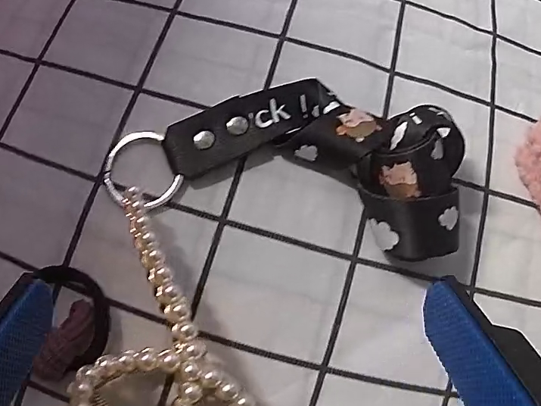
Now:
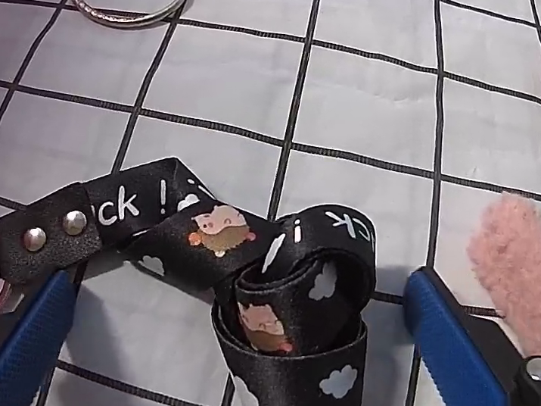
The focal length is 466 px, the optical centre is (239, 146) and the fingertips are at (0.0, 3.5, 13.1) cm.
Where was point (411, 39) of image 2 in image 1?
[474, 7]
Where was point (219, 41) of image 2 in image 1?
out of view
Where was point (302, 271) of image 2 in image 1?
[425, 140]
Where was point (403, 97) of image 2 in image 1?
[469, 48]
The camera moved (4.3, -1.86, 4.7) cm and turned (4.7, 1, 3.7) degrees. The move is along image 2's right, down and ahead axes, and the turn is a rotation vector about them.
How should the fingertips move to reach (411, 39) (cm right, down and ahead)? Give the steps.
In image 1: (474, 7)
Lens distortion: too large to triangulate
Estimated depth ≈ 15.5 cm
Right of the camera ≈ 6.1 cm
Down from the camera ≈ -3.8 cm
From the fingertips = (right, down, depth) - fingertips = (6.1, -3.8, 15.5) - (0.0, 3.5, 13.1) = (6.1, -7.3, 2.4) cm
Would closing now pinch that exact spot? no
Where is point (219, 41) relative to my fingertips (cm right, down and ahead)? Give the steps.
In image 1: out of view, so can't triangulate
Estimated depth ≈ 15.3 cm
Right of the camera = (x - centre x) × depth / focal length = (219 - 239) × 15.3 / 466 = -0.7 cm
Down from the camera = (y - centre y) × depth / focal length = (41 - 146) × 15.3 / 466 = -3.4 cm
From the fingertips = (right, down, depth) - fingertips = (-0.7, -3.4, 15.3) - (0.0, 3.5, 13.1) = (-0.7, -6.9, 2.2) cm
Would closing now pinch that exact spot? no
